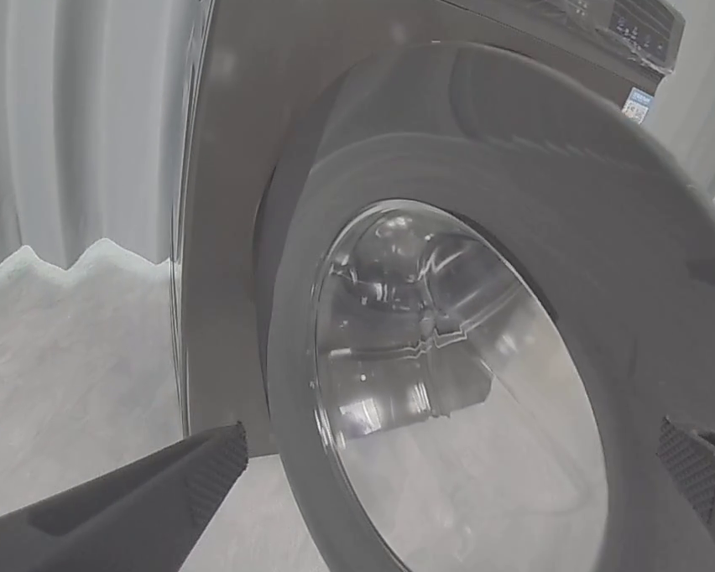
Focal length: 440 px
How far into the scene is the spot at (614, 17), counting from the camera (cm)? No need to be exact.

Close to 38 centimetres.

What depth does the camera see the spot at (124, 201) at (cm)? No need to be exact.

Around 90 centimetres.

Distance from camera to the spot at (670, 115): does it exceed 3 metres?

no

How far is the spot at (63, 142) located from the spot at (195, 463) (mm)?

Straight line: 893 millimetres.

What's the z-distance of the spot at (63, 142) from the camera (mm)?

Close to 742 millimetres.

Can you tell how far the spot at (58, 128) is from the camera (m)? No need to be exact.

Maybe 0.72 metres.

